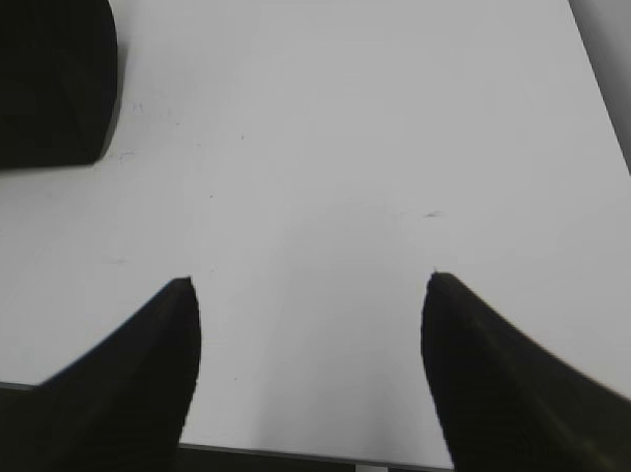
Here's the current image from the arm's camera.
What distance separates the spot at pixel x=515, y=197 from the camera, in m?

0.381 m

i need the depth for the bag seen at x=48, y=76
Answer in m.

0.324 m

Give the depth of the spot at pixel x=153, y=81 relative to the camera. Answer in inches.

16.3 in

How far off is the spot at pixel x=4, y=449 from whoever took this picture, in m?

0.061 m

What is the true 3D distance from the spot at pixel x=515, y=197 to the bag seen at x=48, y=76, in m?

0.333 m

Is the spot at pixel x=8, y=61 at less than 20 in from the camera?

yes

